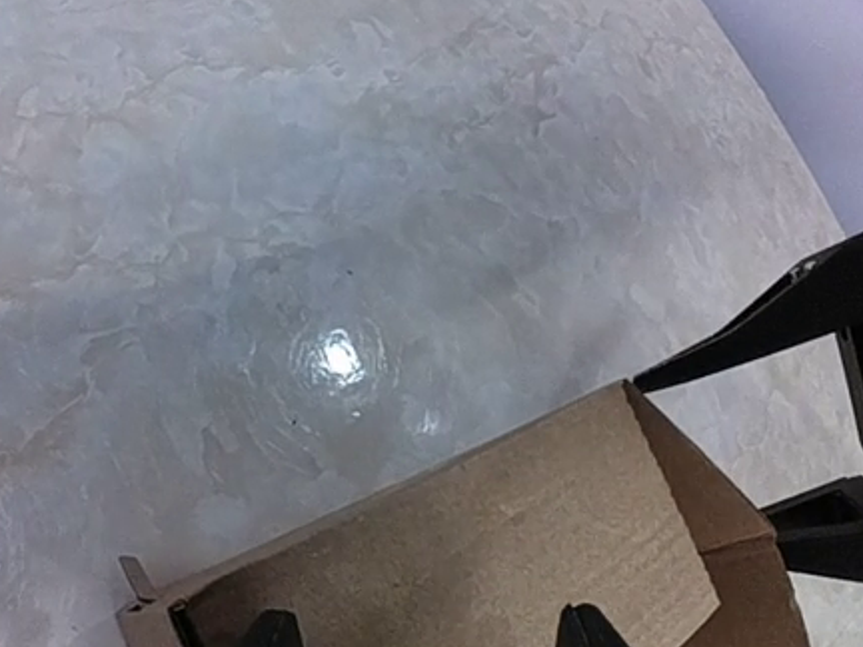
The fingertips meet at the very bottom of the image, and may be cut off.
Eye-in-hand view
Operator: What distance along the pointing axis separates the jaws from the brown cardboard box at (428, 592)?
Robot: About 1.6 cm
